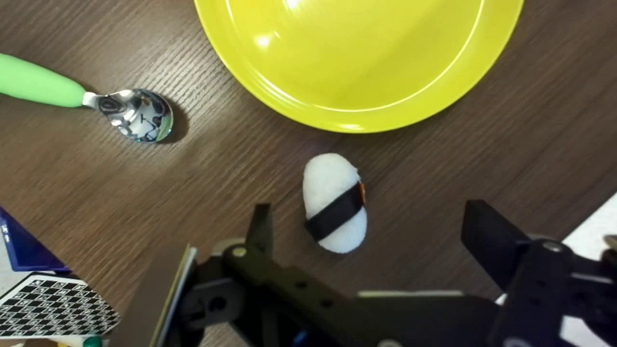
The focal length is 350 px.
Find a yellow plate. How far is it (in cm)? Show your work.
Location: (356, 118)
Edge pixels: (226, 66), (491, 66)
Size in pixels = 491 - 226 = 265 px
Real size ≈ 14.3 cm
Distance = focal length * real size / size in pixels = 350 * 14.3 / 265 = 18.9 cm
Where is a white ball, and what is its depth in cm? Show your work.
Location: (329, 180)
Edge pixels: (330, 152), (339, 253)
Size in pixels = sqrt((339 - 330)^2 + (253 - 152)^2) = 101 px
Real size ≈ 5.7 cm
Distance = focal length * real size / size in pixels = 350 * 5.7 / 101 = 19.8 cm
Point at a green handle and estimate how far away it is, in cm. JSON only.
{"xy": [41, 82], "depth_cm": 18.5}
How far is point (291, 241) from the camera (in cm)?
21.7
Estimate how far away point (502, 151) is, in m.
0.217
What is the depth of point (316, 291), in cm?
9.0
